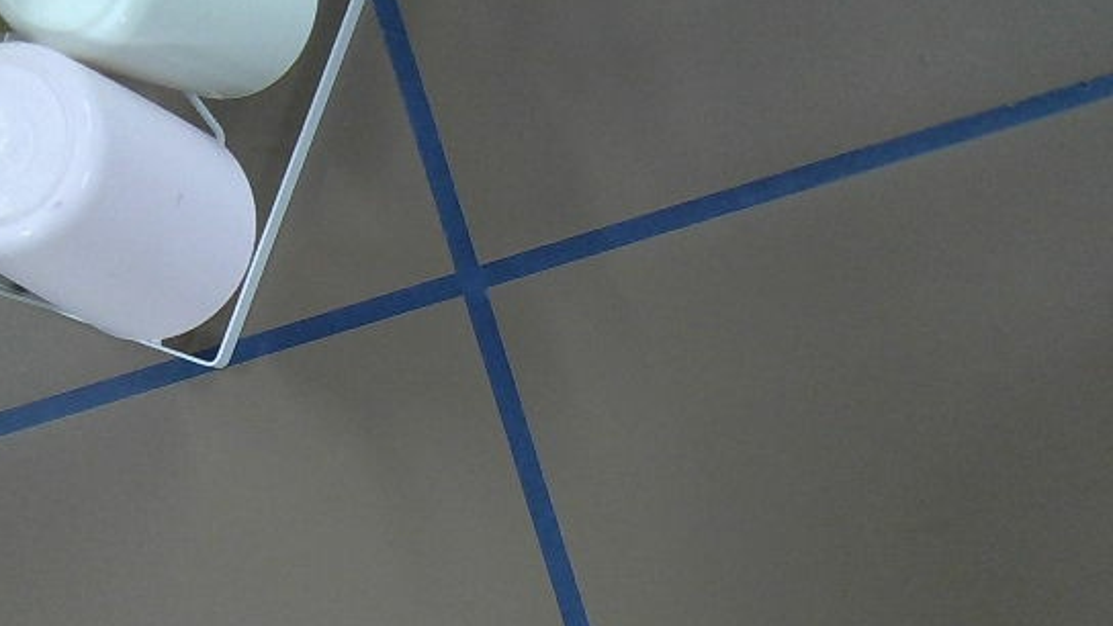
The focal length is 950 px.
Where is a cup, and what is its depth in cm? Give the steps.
Pixel: (52, 172)
Edge pixels: (26, 287), (135, 95)
Span in the image = √((135 − 26)² + (287 − 95)²) = 221 px
Real span ≈ 6.0 cm
Distance = focal length × real span ÷ span in the image = 950 × 6.0 ÷ 221 = 25.8 cm
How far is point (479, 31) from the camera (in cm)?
39.8
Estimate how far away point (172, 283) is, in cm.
28.7
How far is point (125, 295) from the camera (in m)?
0.280
